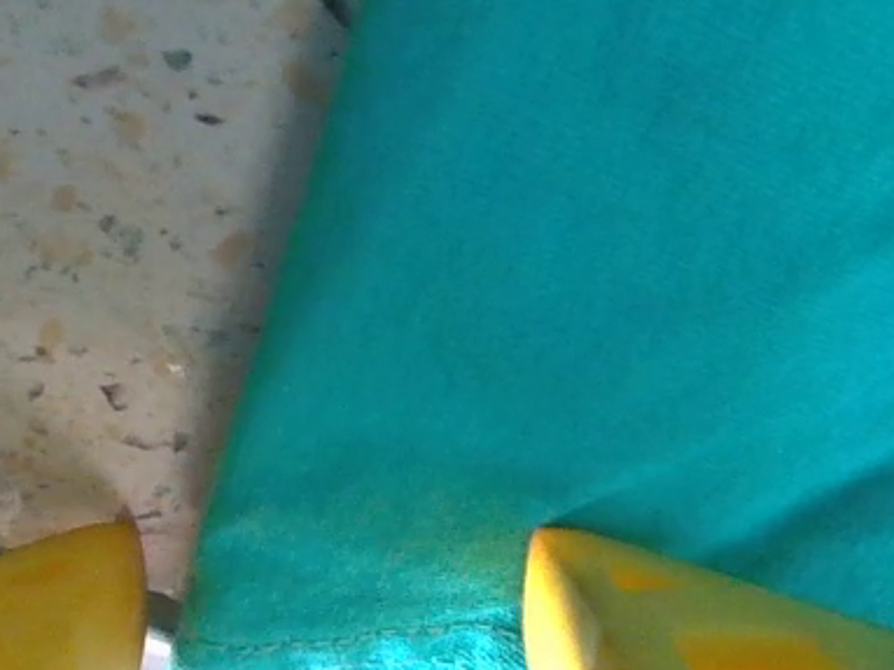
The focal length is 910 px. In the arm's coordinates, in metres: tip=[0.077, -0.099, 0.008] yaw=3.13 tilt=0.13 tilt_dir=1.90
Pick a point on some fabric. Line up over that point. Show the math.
Fabric: pixel (675, 260)
Spot straight below the gripper: (332, 575)
Error right in the picture ≈ 0.027 m
Error up in the picture ≈ 0.039 m
Picture right, in the arm's axes = (cos(yaw), sin(yaw)) = (cos(3.13), sin(3.13)) = (-1.000, 0.012)
Picture up, in the arm's axes = (-sin(yaw), cos(yaw)) = (-0.012, -1.000)
Move = error right * picture right + error up * picture up = 0.027 * (-1.000, 0.012) + 0.039 * (-0.012, -1.000) = (-0.027, -0.039) m
Goal = tip + move = (0.077, -0.099) + (-0.027, -0.039) = (0.050, -0.138) m
Distance to move = sqrt((-0.027)^2 + (-0.039)^2) = 0.047 m
Lined up before moving (within 0.02 m)? 0.047 >= 0.02, so no
